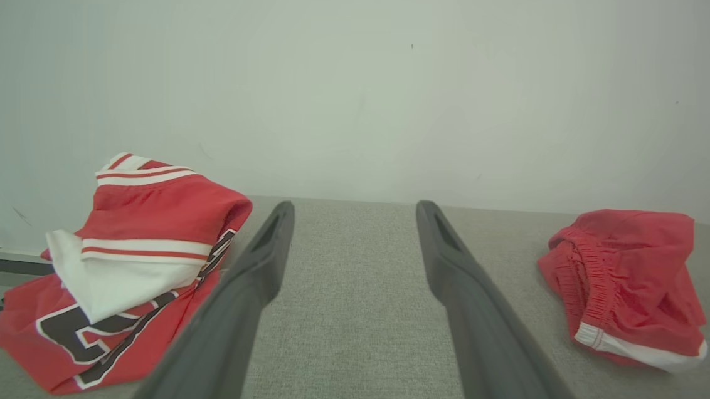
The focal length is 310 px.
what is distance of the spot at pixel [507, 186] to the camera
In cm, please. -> 65.8
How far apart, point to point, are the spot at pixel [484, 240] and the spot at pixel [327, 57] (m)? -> 0.412
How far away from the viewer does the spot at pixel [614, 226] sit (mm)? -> 279
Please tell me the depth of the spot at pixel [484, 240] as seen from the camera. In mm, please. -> 396
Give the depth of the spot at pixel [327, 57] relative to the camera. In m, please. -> 0.551
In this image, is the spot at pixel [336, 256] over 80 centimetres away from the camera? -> no
